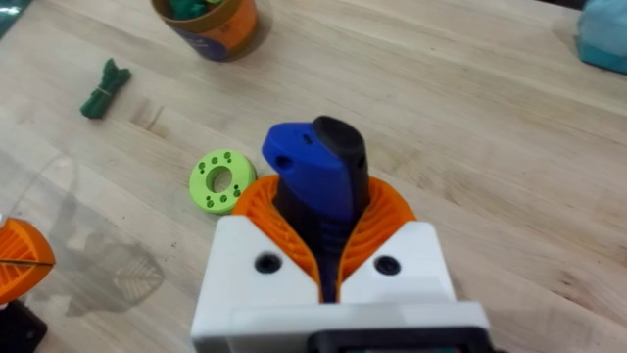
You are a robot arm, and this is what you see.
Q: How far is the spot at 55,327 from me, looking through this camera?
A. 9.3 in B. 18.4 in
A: B. 18.4 in
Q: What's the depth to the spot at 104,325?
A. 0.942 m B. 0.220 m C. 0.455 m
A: C. 0.455 m
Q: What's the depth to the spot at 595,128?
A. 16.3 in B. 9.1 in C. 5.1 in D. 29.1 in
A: A. 16.3 in
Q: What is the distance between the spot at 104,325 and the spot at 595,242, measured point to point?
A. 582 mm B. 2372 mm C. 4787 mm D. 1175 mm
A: A. 582 mm
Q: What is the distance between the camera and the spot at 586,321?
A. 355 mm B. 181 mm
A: A. 355 mm
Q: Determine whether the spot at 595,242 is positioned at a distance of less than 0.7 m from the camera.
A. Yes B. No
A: A. Yes
